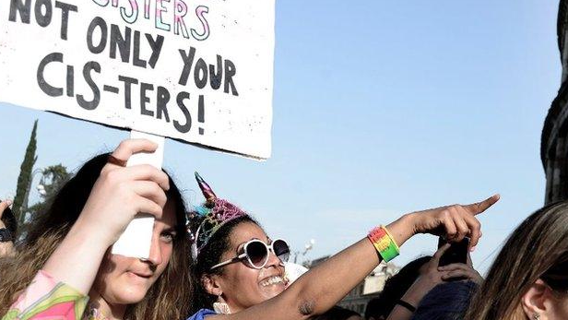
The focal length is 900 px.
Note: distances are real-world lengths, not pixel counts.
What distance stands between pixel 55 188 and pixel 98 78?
0.43 metres

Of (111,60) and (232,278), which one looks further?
(232,278)

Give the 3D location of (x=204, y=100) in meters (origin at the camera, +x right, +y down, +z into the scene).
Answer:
(-0.28, -0.21, 3.18)

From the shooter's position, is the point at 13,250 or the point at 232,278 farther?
the point at 232,278

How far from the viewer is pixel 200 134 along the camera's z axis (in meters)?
3.12

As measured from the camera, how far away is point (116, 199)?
230cm

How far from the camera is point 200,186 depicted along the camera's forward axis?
171 inches

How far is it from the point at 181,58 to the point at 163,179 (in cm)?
79

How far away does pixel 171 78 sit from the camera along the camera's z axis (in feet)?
10.1

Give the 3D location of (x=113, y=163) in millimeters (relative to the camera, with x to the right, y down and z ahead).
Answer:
(-469, 10, 2514)

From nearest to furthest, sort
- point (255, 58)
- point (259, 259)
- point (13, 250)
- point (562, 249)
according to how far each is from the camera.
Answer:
point (562, 249) < point (13, 250) < point (255, 58) < point (259, 259)

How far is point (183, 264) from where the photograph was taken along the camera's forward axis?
131 inches

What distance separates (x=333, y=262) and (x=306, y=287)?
0.42 feet

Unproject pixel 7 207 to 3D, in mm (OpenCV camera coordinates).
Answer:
(-1224, 212, 4071)

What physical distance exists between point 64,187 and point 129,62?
0.46 meters

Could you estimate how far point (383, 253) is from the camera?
3105 millimetres

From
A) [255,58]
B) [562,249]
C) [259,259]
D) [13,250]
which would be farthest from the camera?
[259,259]

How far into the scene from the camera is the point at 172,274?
328 cm

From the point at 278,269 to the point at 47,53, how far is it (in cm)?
164

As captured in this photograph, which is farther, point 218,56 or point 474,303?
point 218,56

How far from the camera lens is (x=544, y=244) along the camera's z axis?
2.26 meters

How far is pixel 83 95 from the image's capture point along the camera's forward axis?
2847 mm

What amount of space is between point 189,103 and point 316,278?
75cm
